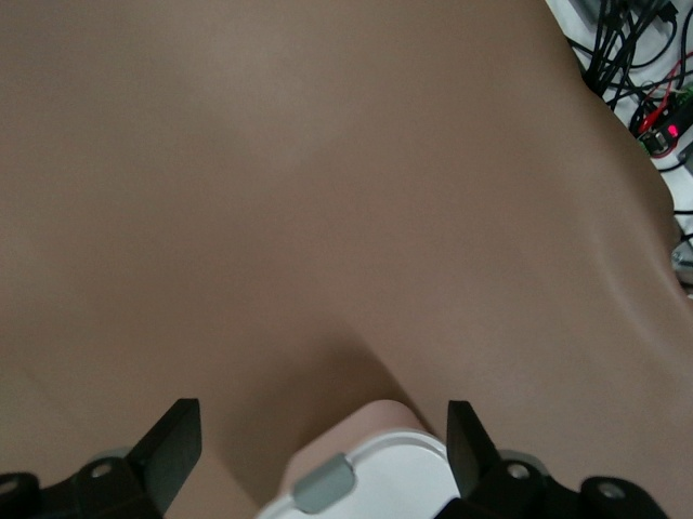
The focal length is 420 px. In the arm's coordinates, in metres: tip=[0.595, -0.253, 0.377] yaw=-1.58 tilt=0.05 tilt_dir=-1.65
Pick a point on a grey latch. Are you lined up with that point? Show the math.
Grey latch: pixel (330, 481)
Spot straight below the gripper: (329, 285)
Error right in the image ~ 0.000 m
Error up in the image ~ -0.170 m
Image right, in the arm's axes = (cos(yaw), sin(yaw)) = (cos(-1.58), sin(-1.58)) = (-0.009, -1.000)
Image up, in the arm's axes = (-sin(yaw), cos(yaw)) = (1.000, -0.009)
Move = error right * image right + error up * image up = 0.000 * (-0.009, -1.000) + (-0.170) * (1.000, -0.009) = (-0.170, 0.002) m
Target = tip + move = (0.595, -0.253) + (-0.170, 0.002) = (0.425, -0.251) m
Length of the move = sqrt((-0.170)**2 + 0.002**2) = 0.170 m
Lined up (within 0.02 m)? 0.170 >= 0.02, so no
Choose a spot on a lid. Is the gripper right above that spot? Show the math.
Lid: pixel (395, 476)
Spot straight below the gripper: (329, 285)
Error right in the image ~ 0.063 m
Error up in the image ~ -0.169 m
Image right, in the arm's axes = (cos(yaw), sin(yaw)) = (cos(-1.58), sin(-1.58)) = (-0.009, -1.000)
Image up, in the arm's axes = (-sin(yaw), cos(yaw)) = (1.000, -0.009)
Move = error right * image right + error up * image up = 0.063 * (-0.009, -1.000) + (-0.169) * (1.000, -0.009) = (-0.170, -0.061) m
Target = tip + move = (0.595, -0.253) + (-0.170, -0.061) = (0.425, -0.314) m
Length of the move = sqrt((-0.170)**2 + (-0.061)**2) = 0.181 m
Lined up (within 0.02 m)? 0.181 >= 0.02, so no
